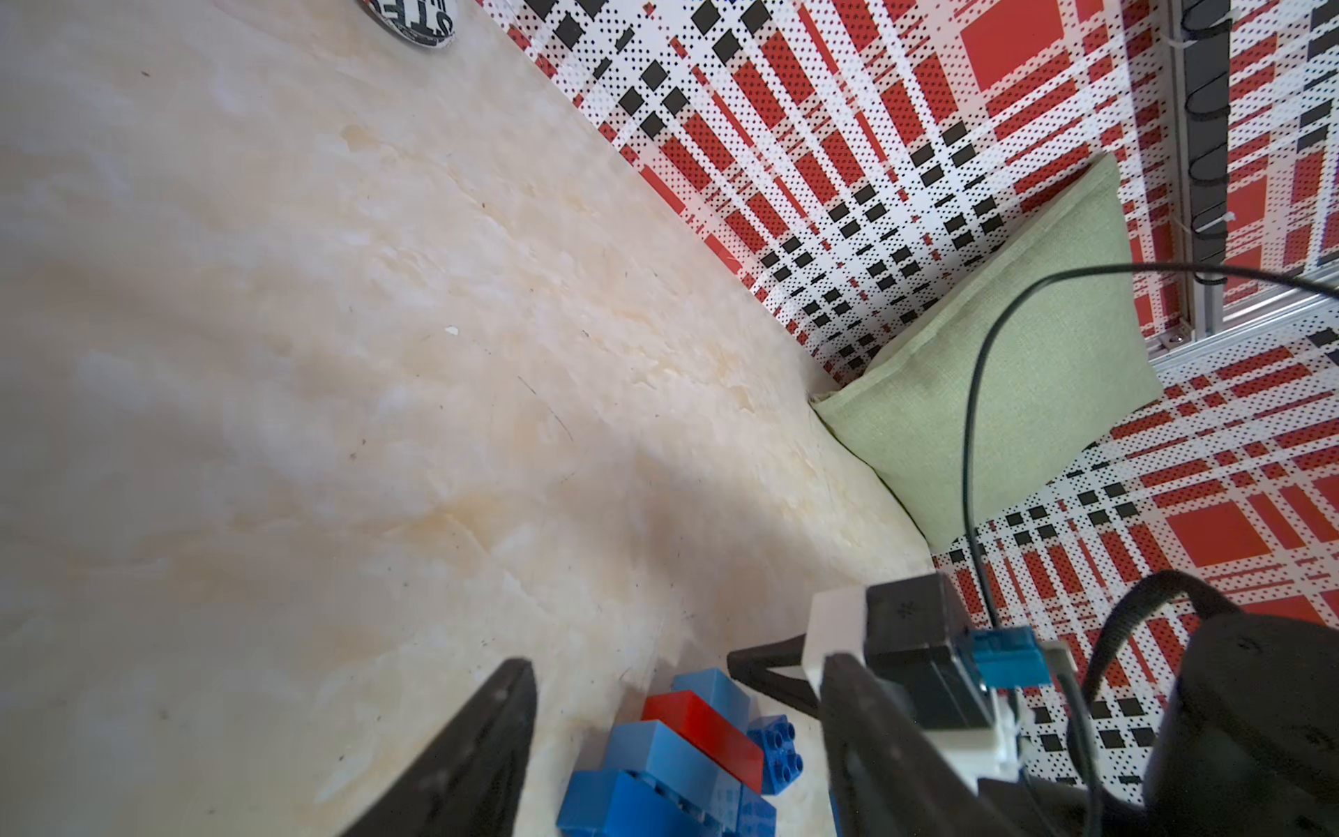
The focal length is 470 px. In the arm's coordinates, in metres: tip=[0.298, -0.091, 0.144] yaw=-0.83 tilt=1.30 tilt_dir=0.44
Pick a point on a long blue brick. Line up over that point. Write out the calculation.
Long blue brick: at (611, 806)
Where the gripper would land: (394, 746)
Gap right in the image ≈ 0.077 m
Gap up in the image ≈ -0.014 m
Image right, in the arm's axes = (cos(yaw), sin(yaw)) = (cos(-0.83), sin(-0.83)) = (0.675, -0.738)
Image up, in the arm's axes = (-sin(yaw), cos(yaw)) = (0.738, 0.675)
Move = gap right × image right + gap up × image up = 0.077 × (0.675, -0.738) + (-0.014) × (0.738, 0.675) = (0.042, -0.066) m
New position = tip + move = (0.298, -0.091) + (0.042, -0.066) = (0.340, -0.157) m
Distance to move = √(0.042² + (-0.066)²) = 0.078 m
Lined up already (within 0.02 m)? 0.078 ≥ 0.02, so no
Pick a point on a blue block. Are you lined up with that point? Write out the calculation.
Blue block: at (708, 684)
Where the gripper would land: (394, 746)
Gap right in the image ≈ 0.139 m
Gap up in the image ≈ 0.037 m
Image right, in the arm's axes = (cos(yaw), sin(yaw)) = (cos(-0.83), sin(-0.83)) = (0.675, -0.738)
Image up, in the arm's axes = (-sin(yaw), cos(yaw)) = (0.738, 0.675)
Move = gap right × image right + gap up × image up = 0.139 × (0.675, -0.738) + 0.037 × (0.738, 0.675) = (0.121, -0.078) m
New position = tip + move = (0.298, -0.091) + (0.121, -0.078) = (0.419, -0.169) m
Distance to move = √(0.121² + (-0.078)²) = 0.144 m
Lined up (within 0.02 m)? 0.144 ≥ 0.02, so no
